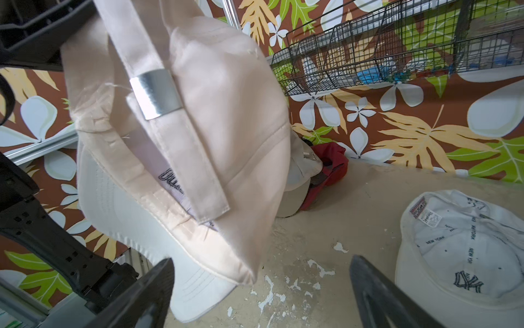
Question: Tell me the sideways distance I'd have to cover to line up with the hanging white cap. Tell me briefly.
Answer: Roughly 2.6 cm left for the hanging white cap.

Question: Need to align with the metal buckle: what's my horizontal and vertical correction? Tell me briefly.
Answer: It needs 6.2 cm left and 7.4 cm up.

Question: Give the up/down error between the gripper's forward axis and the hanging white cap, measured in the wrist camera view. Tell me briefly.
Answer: Estimate: 5.9 cm up.

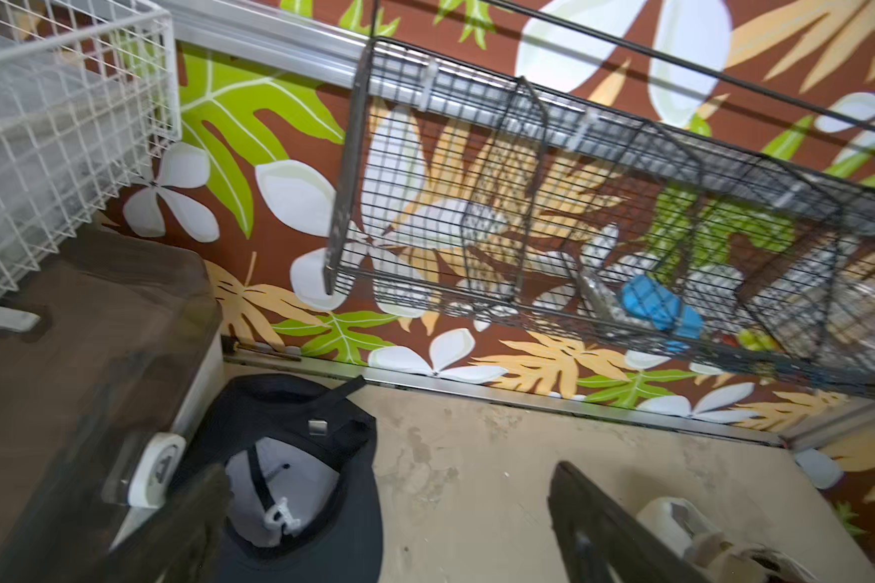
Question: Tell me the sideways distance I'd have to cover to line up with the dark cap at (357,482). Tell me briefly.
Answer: Roughly 3.8 cm left for the dark cap at (357,482).

